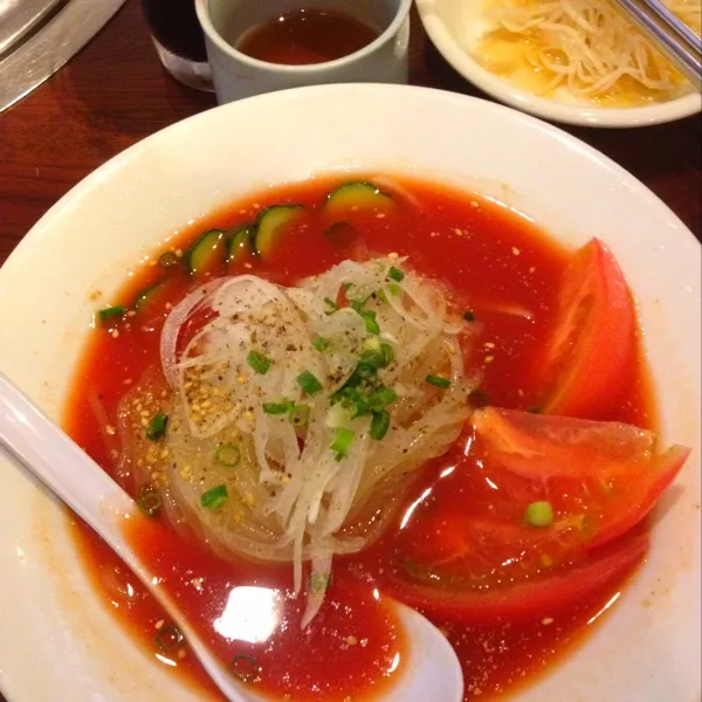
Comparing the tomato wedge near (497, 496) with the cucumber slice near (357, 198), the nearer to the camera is the tomato wedge.
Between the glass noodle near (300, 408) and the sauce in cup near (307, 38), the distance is sixteen centimetres.
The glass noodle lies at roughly thirty-three centimetres from the camera.
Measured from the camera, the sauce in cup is forty-two centimetres away.
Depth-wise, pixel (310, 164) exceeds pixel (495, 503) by six centimetres.
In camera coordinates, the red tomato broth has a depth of thirty-six centimetres.
